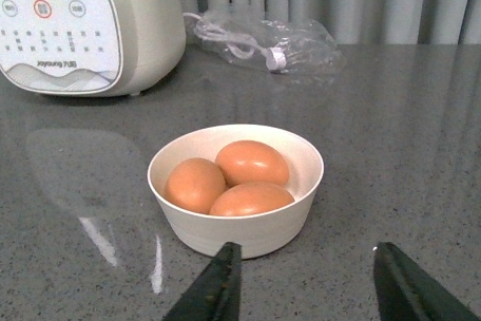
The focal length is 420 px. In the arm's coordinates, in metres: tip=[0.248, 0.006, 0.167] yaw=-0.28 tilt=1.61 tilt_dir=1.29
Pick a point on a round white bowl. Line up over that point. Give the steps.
Round white bowl: pixel (239, 223)
Spot straight below the gripper: below the picture
Gap right in the picture ≈ -0.025 m
Gap up in the picture ≈ 0.119 m
Picture right, in the arm's axes = (cos(yaw), sin(yaw)) = (cos(-0.28), sin(-0.28)) = (0.961, -0.276)
Picture up, in the arm's axes = (-sin(yaw), cos(yaw)) = (0.276, 0.961)
Move = gap right · picture right + gap up · picture up = -0.025 · (0.961, -0.276) + 0.119 · (0.276, 0.961) = (0.009, 0.121) m
Target = tip + move = (0.248, 0.006) + (0.009, 0.121) = (0.257, 0.127) m
Distance to move = √(0.009² + 0.121²) = 0.121 m
Lined up already (within 0.02 m)? 0.121 ≥ 0.02, so no
